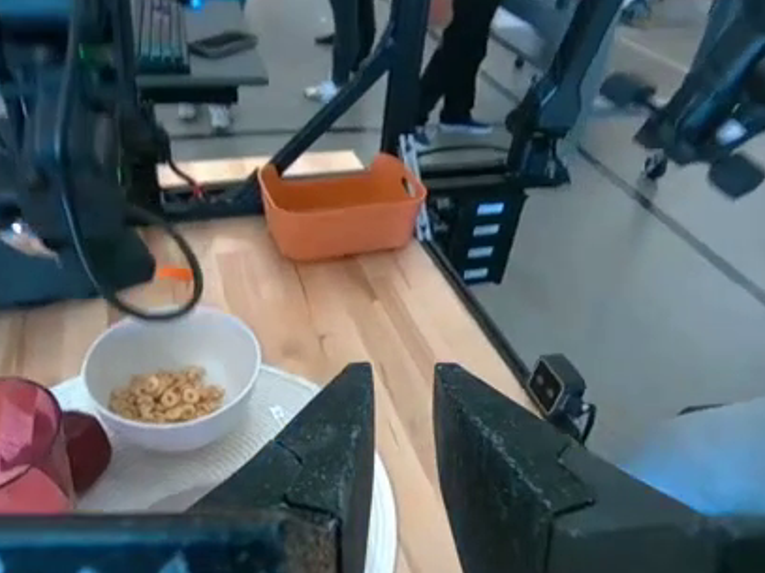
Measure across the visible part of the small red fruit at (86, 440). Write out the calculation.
Real size ≈ 5.7 cm
Edge pixels: (81, 412), (95, 480)
Size in the image = √((95 − 81)² + (480 − 412)²) = 69 px
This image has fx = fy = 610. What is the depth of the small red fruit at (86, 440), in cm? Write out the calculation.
Depth = focal length × real size / size in the image = 610 × 5.7 / 69 = 50.4 cm
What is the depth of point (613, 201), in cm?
286.8
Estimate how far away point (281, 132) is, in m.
2.992
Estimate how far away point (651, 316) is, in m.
2.199
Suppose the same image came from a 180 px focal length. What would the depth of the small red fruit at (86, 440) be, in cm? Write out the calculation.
Depth = focal length × real size / size in the image = 180 × 5.7 / 69 = 14.9 cm
